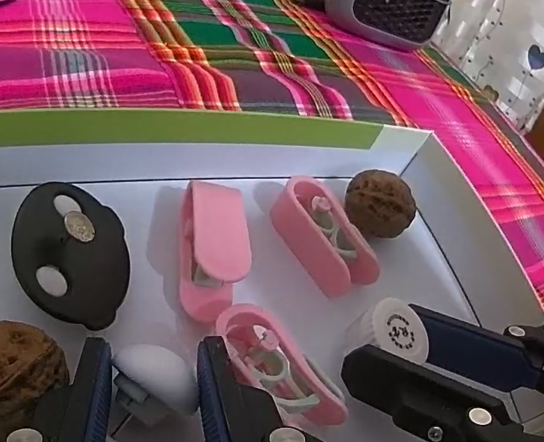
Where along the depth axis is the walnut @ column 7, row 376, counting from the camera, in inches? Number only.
3.4
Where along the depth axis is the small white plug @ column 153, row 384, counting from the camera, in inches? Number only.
4.0
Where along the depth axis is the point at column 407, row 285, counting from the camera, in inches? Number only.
7.7
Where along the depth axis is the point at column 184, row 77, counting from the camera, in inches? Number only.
8.9
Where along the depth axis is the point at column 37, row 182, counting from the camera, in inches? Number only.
5.8
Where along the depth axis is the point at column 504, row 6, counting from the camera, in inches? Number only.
29.3
